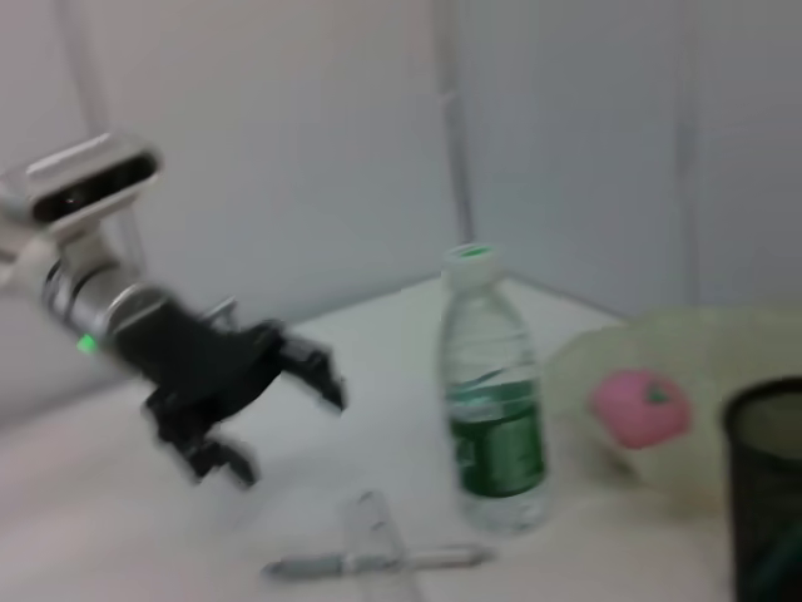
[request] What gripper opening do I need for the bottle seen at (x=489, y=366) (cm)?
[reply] approximately 5.6 centimeters
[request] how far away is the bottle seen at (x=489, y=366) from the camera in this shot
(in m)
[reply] approximately 0.442 meters
